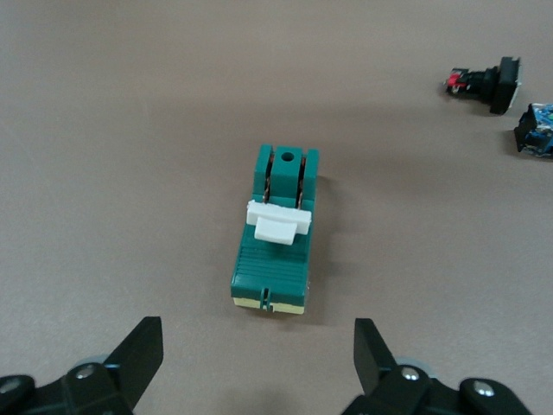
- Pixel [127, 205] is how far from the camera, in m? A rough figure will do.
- Close to 0.26 meters.
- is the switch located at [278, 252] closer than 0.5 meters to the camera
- yep
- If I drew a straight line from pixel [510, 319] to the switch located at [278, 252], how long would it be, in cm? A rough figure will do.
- ~15 centimeters
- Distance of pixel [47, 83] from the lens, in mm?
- Approximately 363 millimeters.
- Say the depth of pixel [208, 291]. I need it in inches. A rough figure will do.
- 9 inches.
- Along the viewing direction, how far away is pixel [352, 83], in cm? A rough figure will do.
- Its depth is about 36 centimeters.
